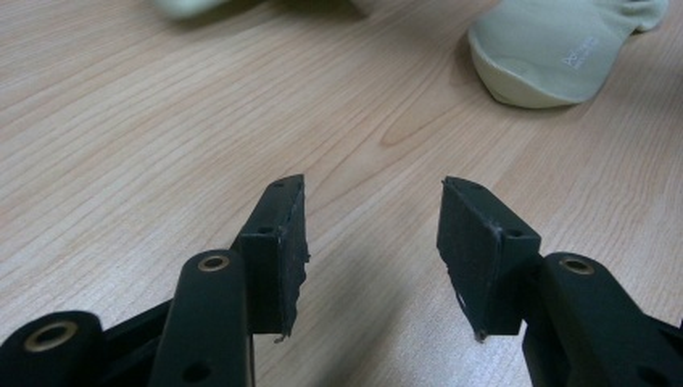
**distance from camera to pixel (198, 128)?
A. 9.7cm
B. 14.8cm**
B.

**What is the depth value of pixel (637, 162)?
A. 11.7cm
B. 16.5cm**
B.

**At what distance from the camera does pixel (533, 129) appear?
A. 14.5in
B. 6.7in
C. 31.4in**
B.

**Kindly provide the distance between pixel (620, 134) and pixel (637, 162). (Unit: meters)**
0.017m

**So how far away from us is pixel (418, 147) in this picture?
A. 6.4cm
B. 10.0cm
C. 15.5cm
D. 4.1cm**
C.

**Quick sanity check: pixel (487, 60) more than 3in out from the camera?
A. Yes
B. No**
A.

